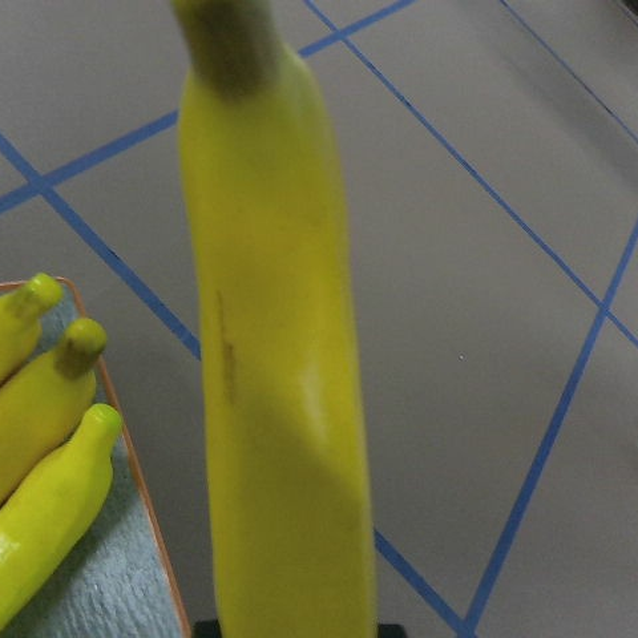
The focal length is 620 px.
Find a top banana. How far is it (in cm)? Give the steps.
Pixel: (291, 528)
Edges: (201, 324), (352, 312)
Apparent size = √((352 - 201)² + (324 - 312)²) = 151 px
True size ≈ 3.1 cm
Depth = focal length × true size / apparent size = 620 × 3.1 / 151 = 12.7 cm
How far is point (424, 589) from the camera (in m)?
0.401
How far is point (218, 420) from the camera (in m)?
0.124
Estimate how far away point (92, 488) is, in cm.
25.4
